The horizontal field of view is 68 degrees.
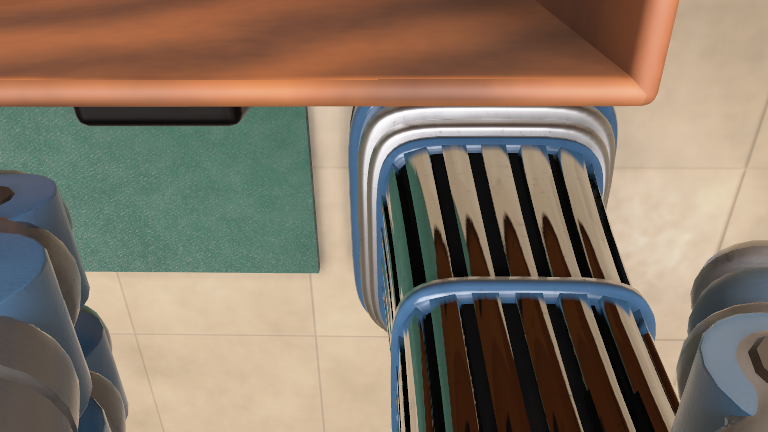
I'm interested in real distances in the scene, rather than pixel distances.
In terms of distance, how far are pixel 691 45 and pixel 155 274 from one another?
1.21m

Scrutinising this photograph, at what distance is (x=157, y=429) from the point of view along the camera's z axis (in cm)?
157.6

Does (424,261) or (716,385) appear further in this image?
(424,261)

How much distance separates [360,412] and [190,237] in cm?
66.4

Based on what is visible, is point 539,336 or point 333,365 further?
point 333,365

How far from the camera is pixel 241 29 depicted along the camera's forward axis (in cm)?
7.4

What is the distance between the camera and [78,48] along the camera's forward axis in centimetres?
6.6

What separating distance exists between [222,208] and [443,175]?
21.39 inches

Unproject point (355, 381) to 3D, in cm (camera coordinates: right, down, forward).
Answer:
(-7.3, 42.6, 146.4)

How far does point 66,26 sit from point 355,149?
928mm

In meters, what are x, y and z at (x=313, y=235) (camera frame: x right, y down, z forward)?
(-0.151, 0.042, 1.217)

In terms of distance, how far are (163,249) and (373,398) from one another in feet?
2.16

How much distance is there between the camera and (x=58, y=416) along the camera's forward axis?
61 mm

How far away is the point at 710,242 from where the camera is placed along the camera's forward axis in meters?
1.23

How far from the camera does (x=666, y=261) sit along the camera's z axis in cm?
125.7

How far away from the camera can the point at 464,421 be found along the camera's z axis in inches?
19.71

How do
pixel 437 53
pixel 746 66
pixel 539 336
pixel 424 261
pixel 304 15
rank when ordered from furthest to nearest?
pixel 746 66 > pixel 424 261 > pixel 539 336 > pixel 304 15 > pixel 437 53

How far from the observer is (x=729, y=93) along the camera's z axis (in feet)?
3.51

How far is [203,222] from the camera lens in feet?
3.97

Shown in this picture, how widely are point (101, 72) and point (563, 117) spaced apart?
3.029ft

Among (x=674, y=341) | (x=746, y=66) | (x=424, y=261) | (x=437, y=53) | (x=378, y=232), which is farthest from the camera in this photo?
(x=674, y=341)

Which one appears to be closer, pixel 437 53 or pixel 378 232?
pixel 437 53

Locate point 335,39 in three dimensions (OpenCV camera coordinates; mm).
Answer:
(-6, -21, 68)
